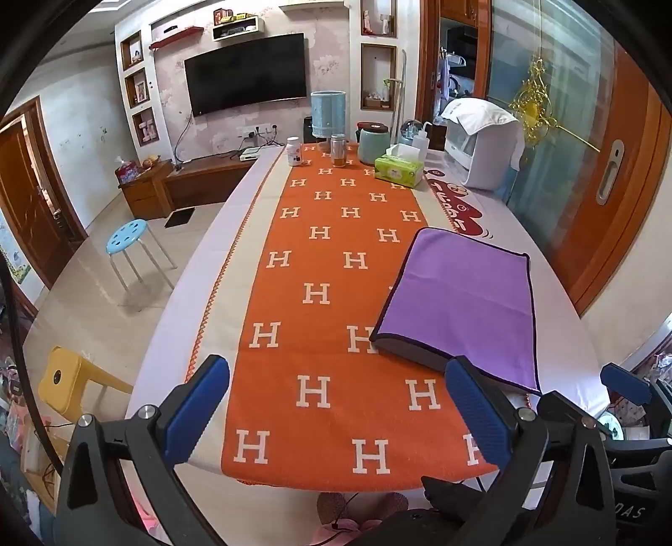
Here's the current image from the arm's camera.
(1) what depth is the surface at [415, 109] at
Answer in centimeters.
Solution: 150.7 centimeters
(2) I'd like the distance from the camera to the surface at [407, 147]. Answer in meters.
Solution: 0.667 meters
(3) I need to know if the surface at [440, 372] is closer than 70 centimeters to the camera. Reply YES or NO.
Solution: YES
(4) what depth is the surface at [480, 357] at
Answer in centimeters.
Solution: 34.1 centimeters
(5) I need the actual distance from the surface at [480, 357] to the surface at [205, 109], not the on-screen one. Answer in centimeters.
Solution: 264.1 centimeters
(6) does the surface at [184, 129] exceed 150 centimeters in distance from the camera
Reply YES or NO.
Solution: YES
